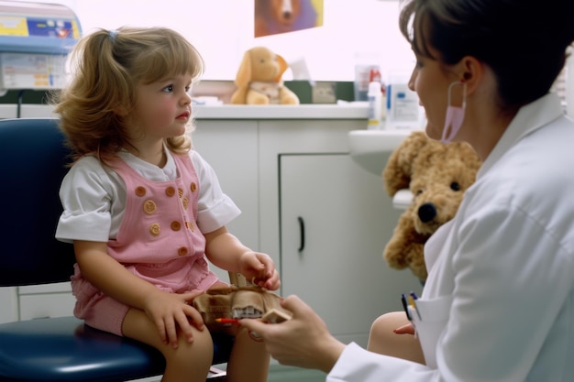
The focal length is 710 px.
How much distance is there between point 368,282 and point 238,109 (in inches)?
29.2

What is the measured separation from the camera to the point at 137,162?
1.35m

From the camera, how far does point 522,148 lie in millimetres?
853

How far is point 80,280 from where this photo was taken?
1.33 m

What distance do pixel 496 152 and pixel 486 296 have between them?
0.22m

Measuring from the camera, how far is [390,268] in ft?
7.97

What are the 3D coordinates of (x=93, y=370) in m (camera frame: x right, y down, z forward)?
(-0.30, 0.28, 1.10)

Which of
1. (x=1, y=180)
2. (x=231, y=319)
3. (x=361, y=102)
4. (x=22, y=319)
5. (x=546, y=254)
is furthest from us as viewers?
(x=361, y=102)

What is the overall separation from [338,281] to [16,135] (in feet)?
4.28

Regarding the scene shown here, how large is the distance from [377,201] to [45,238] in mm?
1282

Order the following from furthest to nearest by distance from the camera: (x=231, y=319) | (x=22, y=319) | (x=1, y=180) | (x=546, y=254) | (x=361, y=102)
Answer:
(x=361, y=102) > (x=22, y=319) > (x=1, y=180) > (x=231, y=319) > (x=546, y=254)

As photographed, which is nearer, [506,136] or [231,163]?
[506,136]

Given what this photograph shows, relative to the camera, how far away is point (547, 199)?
31.0 inches

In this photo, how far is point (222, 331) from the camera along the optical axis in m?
1.26

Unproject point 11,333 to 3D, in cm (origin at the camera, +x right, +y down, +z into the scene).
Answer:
(-50, 26, 128)

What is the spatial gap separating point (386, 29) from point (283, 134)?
0.76 meters

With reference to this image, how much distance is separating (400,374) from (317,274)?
146 cm

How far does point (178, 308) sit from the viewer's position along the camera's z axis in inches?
46.8

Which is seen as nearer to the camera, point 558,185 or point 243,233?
point 558,185

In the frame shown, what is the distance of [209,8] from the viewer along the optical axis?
8.39ft

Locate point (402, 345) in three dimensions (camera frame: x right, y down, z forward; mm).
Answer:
(185, 249, 1136)

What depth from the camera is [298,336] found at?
947mm
